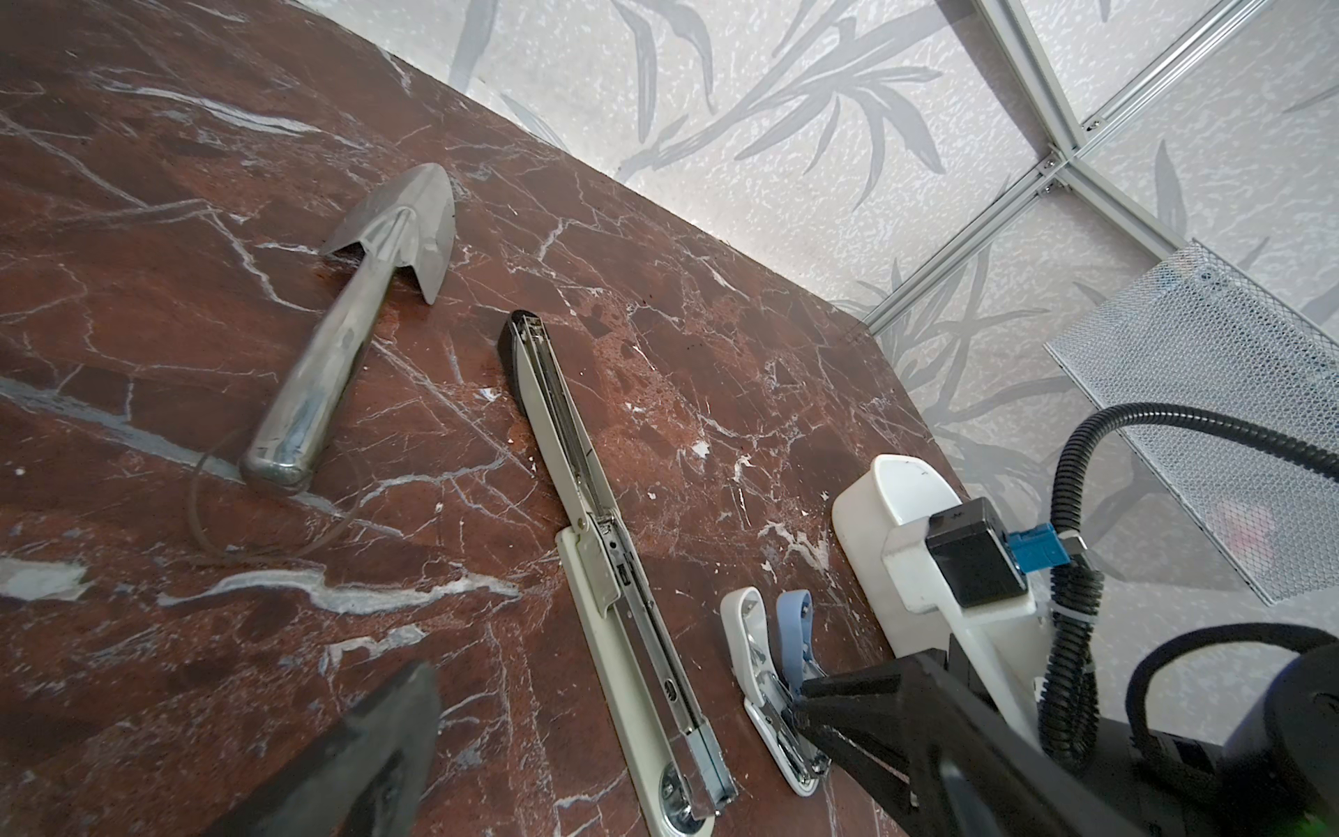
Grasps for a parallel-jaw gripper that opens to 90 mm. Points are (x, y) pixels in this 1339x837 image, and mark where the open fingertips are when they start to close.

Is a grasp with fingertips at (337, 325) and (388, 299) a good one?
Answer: No

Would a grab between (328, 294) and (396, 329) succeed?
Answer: Yes

